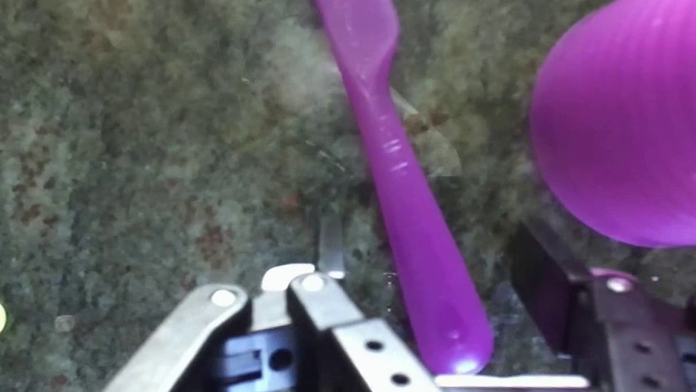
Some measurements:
Prompt: Compared with the spot at pixel (410, 353), is the spot at pixel (648, 121) closer to the camera? Answer yes or no.
Response: no

Prompt: How far is the spot at pixel (365, 175) from where the picture was taken?
Response: approximately 7.1 in

Prompt: So how far away from us is the spot at pixel (460, 114) in this picture?
Response: approximately 7.1 in

Prompt: Looking at this photo, what's the depth of the spot at pixel (645, 371)?
Response: approximately 3.7 in

